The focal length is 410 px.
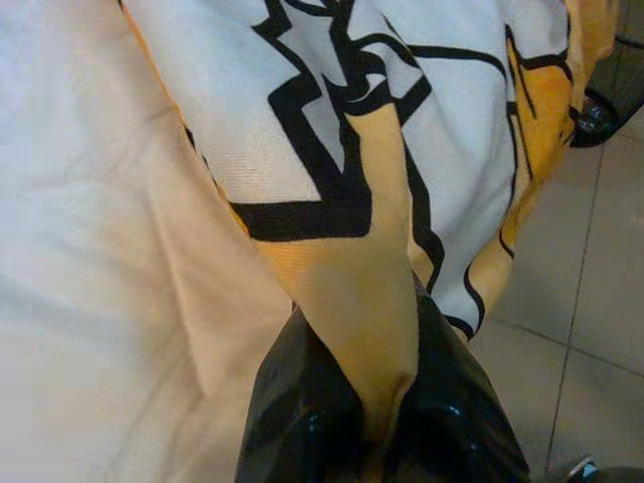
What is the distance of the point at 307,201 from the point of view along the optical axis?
0.210 ft

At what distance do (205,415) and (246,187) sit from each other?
0.234 feet

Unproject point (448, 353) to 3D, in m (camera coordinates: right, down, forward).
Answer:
(0.018, 0.017, 0.061)

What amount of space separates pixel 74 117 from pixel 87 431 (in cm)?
9.7

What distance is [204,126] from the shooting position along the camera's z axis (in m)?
0.073

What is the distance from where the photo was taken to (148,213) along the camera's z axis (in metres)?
0.122

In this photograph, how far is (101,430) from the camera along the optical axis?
103mm

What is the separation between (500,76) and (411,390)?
14.5 centimetres

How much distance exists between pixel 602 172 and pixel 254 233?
3.299 ft

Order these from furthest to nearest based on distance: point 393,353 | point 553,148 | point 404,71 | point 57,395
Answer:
point 553,148
point 404,71
point 57,395
point 393,353

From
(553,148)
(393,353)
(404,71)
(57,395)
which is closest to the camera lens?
(393,353)

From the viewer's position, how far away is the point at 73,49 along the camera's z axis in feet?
0.470

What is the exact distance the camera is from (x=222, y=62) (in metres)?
0.075

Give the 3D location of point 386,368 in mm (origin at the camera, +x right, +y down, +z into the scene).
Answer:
(9, 18, 59)

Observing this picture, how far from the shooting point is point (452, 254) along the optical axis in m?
0.128

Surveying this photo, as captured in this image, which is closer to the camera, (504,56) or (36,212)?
(36,212)

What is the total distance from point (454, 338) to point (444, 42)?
129mm

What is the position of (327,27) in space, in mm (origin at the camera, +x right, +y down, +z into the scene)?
(1, -67, 127)

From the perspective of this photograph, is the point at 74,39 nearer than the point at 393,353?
No

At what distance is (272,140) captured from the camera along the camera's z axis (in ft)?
0.227

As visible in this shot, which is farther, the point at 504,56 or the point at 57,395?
the point at 504,56

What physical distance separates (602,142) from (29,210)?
3.414ft

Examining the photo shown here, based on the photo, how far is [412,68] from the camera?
137 millimetres
